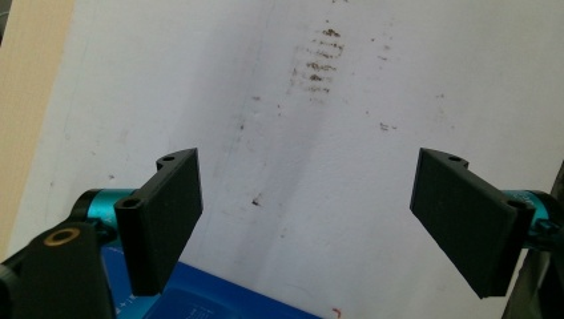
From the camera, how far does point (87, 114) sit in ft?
0.99

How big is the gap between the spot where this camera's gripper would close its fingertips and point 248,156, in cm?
17.9

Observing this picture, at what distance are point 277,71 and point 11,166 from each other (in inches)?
12.86

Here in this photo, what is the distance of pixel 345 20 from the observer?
10.83 inches

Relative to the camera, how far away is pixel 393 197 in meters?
0.28

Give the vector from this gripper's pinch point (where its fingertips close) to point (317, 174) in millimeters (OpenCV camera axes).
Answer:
(25, 7, 168)

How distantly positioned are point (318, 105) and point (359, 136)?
0.05m

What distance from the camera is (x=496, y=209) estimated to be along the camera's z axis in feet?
0.23

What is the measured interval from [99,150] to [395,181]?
30.4 centimetres

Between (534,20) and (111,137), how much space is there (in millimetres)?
422

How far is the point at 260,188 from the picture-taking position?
28.7 cm

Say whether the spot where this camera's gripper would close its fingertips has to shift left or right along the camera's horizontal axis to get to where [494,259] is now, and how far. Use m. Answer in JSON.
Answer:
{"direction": "right", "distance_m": 0.042}

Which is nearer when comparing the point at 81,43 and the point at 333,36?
the point at 333,36

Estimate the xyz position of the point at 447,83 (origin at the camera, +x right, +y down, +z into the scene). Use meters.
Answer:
(0.155, -0.072, 0.269)

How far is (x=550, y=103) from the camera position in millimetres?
262

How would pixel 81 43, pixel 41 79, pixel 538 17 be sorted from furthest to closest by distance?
pixel 41 79 → pixel 81 43 → pixel 538 17

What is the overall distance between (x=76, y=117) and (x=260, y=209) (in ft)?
0.71

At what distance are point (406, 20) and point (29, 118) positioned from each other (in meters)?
0.42

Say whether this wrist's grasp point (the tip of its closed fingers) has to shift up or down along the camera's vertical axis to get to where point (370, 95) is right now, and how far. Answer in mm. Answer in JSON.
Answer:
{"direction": "up", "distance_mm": 69}

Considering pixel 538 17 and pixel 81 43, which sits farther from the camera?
pixel 81 43

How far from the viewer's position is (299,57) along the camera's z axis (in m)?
0.28

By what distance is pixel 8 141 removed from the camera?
33.1 centimetres

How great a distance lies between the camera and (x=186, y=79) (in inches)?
11.45

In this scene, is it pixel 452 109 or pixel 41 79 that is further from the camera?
pixel 41 79

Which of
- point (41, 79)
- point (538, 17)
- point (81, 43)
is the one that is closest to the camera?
point (538, 17)

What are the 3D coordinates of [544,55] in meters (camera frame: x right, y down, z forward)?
(0.239, -0.095, 0.261)

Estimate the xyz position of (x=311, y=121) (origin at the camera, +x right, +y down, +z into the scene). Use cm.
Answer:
(2.9, -3.7, 28.1)
